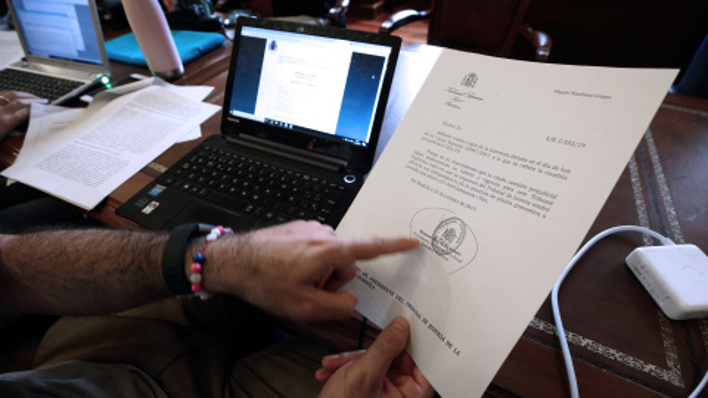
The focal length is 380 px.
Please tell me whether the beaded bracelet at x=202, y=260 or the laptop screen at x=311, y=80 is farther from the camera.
the laptop screen
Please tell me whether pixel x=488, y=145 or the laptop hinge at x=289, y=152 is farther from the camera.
the laptop hinge at x=289, y=152
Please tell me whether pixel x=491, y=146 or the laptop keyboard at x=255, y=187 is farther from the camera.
the laptop keyboard at x=255, y=187
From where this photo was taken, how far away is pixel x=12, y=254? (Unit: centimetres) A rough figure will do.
~50 centimetres
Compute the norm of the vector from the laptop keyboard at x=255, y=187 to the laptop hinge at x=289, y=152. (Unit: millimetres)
~81 millimetres
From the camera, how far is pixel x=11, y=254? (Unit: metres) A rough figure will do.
~0.50 metres
